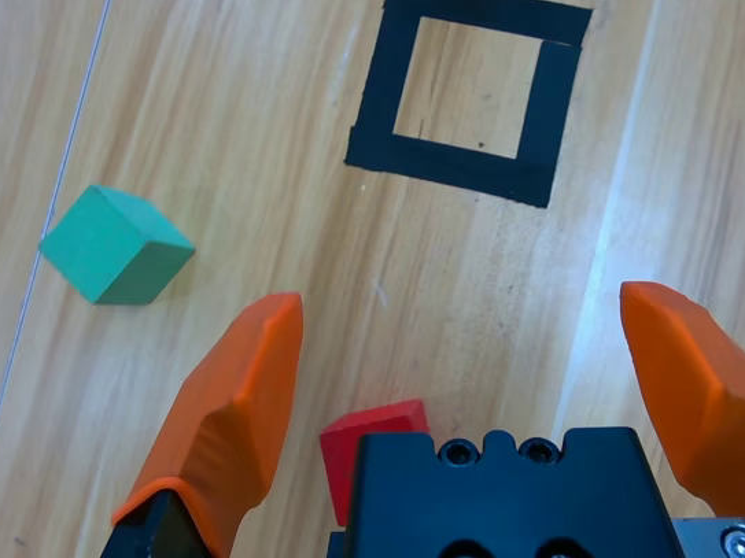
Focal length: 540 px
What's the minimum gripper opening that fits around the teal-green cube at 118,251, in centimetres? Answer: approx. 5.6 centimetres
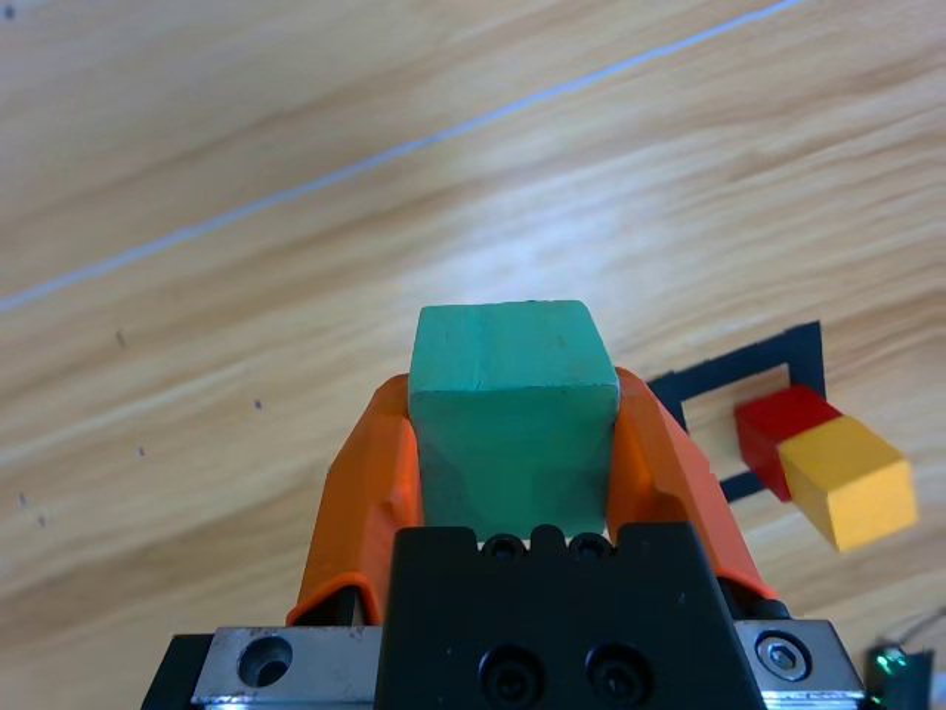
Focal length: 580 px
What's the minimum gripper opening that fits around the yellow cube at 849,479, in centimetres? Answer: approx. 5.2 centimetres
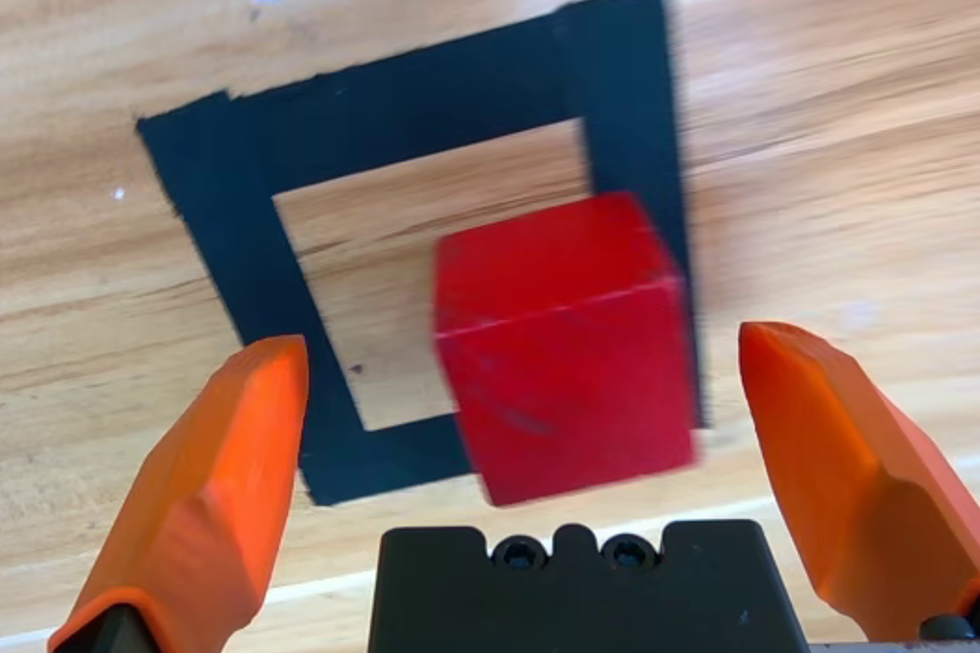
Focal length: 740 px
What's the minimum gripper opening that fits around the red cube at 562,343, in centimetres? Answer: approx. 4.0 centimetres
